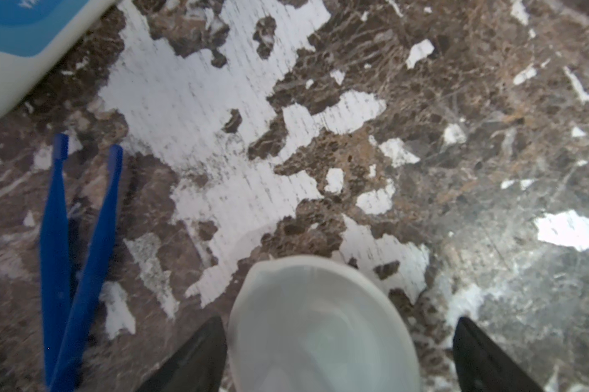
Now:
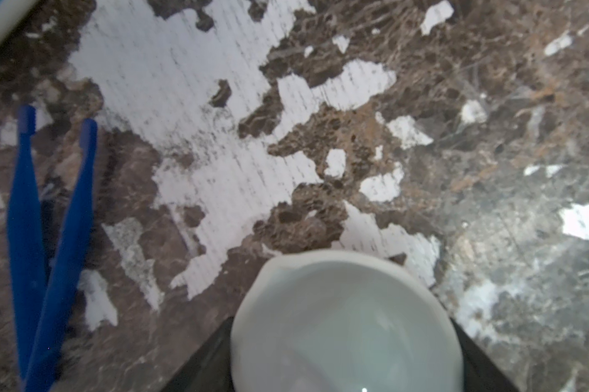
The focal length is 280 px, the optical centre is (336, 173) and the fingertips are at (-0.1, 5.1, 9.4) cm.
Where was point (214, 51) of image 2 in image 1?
[227, 84]
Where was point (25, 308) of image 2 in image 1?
[52, 318]
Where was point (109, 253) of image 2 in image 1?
[130, 265]
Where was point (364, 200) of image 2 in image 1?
[360, 213]
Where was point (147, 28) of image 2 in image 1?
[168, 65]
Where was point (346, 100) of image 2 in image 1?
[343, 125]
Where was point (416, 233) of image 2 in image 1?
[407, 243]
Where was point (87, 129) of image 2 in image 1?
[114, 153]
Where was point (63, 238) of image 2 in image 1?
[88, 252]
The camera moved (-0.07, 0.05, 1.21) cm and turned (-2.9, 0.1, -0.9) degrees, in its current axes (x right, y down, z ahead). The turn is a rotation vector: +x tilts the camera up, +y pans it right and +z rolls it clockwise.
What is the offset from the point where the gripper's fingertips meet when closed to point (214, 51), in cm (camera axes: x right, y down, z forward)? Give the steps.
Same point in image 1: (227, 84)
Lens distortion: small
Without the rotation = (227, 84) rotated by (2.9, -0.1, 0.9) degrees = (226, 66)
Disparity in y = 66 − 51 = 15 px
Pixels from centre = 66 − 173 = -107 px
Depth = (focal length × move down − pixels from centre × move ahead) ÷ disparity = (280 × 0.05 − (-107) × 1.21) ÷ 15 = (14 − (-129.47)) ÷ 15 = 143.47 ÷ 15 = 9.6 cm
Right of the camera ≈ -4.2 cm
Down from the camera ≈ -3.9 cm
Offset = (right, down, depth) − fingertips = (-4.2, -3.9, 9.6) − (-0.1, 5.1, 9.4) = (-4.1, -9.0, 0.2) cm
Between the fingers? no
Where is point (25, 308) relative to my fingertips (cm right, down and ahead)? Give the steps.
Same point in image 1: (52, 318)
Lens distortion: small
Without the rotation = (52, 318) rotated by (2.9, -0.1, 0.9) degrees = (56, 296)
Disparity in x = 56 − 25 = 31 px
Pixels from centre = 56 − 336 = -280 px
Depth = (focal length × move right − pixels from centre × move ahead) ÷ disparity = (280 × (-0.07) − (-280) × 1.21) ÷ 31 = (-19.6 − (-338.8)) ÷ 31 = 319.2 ÷ 31 = 10.3 cm
Right of the camera ≈ -11.5 cm
Down from the camera ≈ 4.7 cm
Offset = (right, down, depth) − fingertips = (-11.5, 4.7, 10.3) − (-0.1, 5.1, 9.4) = (-11.4, -0.4, 0.9) cm
Between the fingers? no
